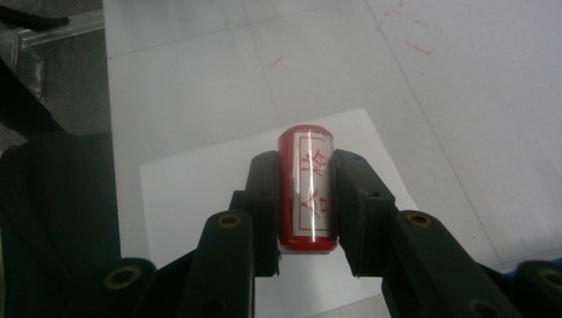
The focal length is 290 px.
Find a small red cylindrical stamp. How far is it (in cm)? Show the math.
Pixel: (306, 235)
Edges: (306, 125), (308, 251)
Span in the image = sqrt((308 - 306)**2 + (251 - 125)**2) = 126 px
Physical span ~ 4.0 cm
Distance from the camera = focal length * physical span / span in the image = 290 * 4.0 / 126 = 9.2 cm
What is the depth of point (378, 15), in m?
0.214
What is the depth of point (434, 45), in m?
0.203
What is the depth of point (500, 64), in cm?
19.7
